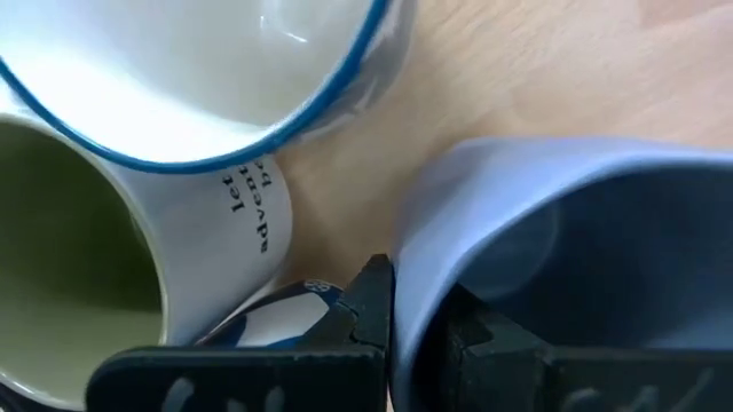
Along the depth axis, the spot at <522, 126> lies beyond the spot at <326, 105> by 0.092m.
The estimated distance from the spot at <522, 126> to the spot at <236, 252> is 0.119m.
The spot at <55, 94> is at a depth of 0.068m.
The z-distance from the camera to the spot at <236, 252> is 0.125m.
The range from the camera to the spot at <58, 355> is 0.133m.
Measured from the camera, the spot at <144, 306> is 0.169m away.
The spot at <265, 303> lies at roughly 0.155m from the camera.
